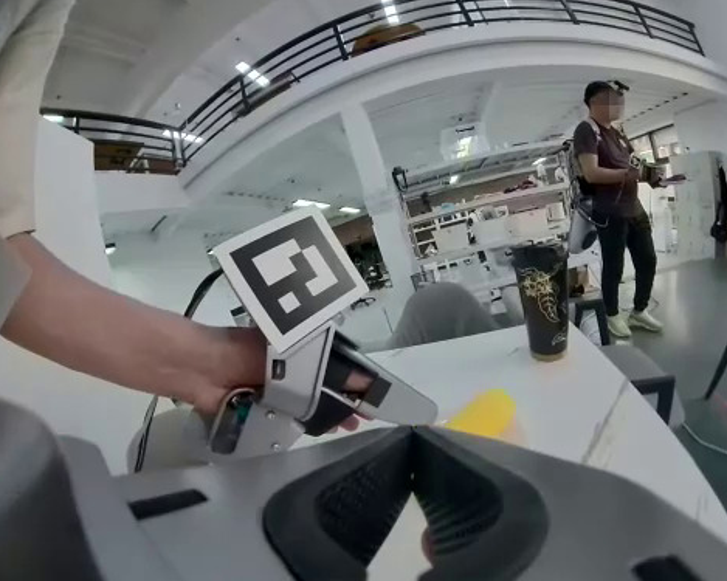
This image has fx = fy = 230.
Input: Between the person near <611, 174> and the spot at pixel <530, 433>, what's the distance?
Output: 1.63 metres
Input: Depth reading at the cob near <482, 414>?
Output: 0.22 metres
Input: Could you estimate how far the person near <611, 174> is from the camera?
Output: 0.83 metres
Input: How far into the scene is the spot at pixel <410, 182>, counting from the camera?
Output: 2.45 metres
Input: Along the viewing direction, how far away is the spot at pixel <313, 381>?
Output: 0.12 metres
Input: Tell me the depth offset from the spot at pixel <530, 433> to the spot at pixel <366, 168>.
Output: 1.95 metres
